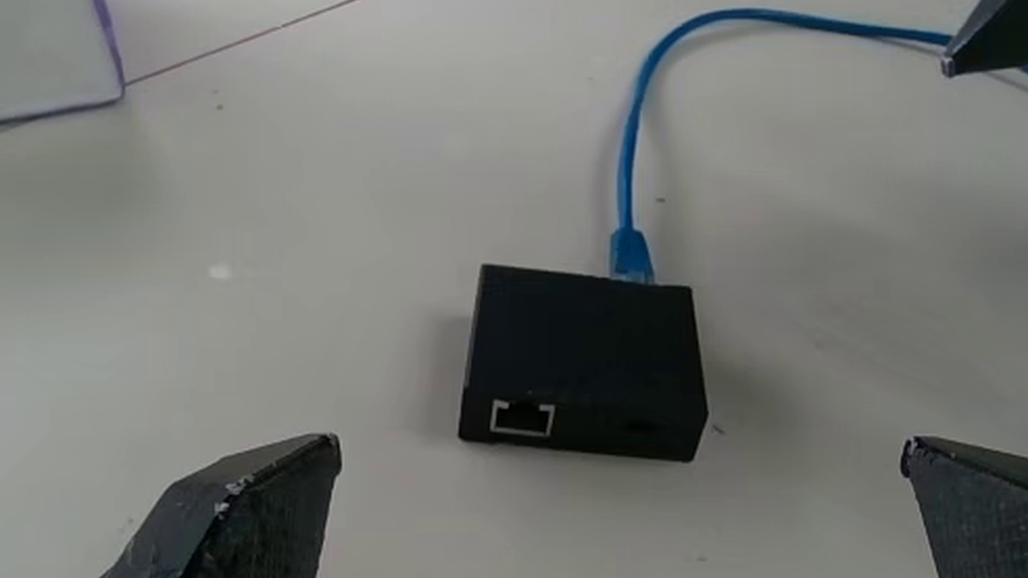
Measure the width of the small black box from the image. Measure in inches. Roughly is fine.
2 inches
